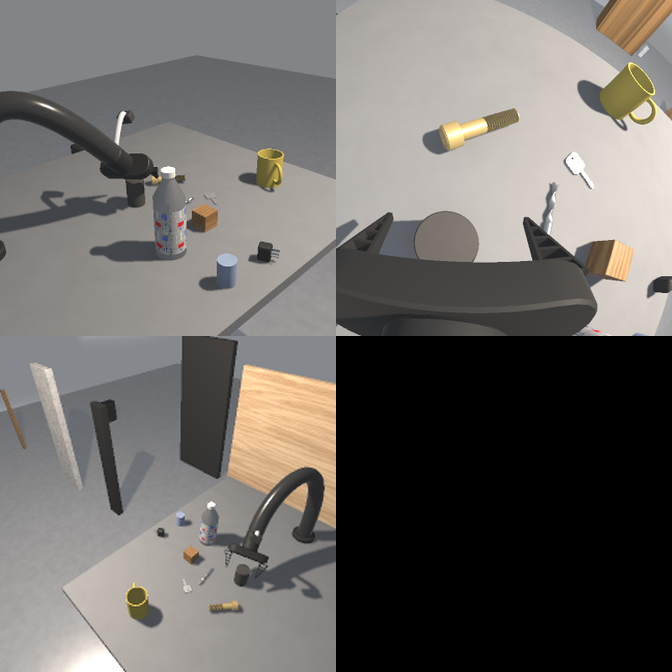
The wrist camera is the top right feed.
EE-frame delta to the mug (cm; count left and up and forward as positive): -27.5, +9.6, +17.4
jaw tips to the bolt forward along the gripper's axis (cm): 10.9
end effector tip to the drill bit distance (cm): 13.8
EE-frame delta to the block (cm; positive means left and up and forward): -17.0, -8.1, +0.6
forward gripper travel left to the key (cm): 12.2
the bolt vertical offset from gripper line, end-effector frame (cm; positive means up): +4.3
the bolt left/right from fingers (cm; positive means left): -1.5
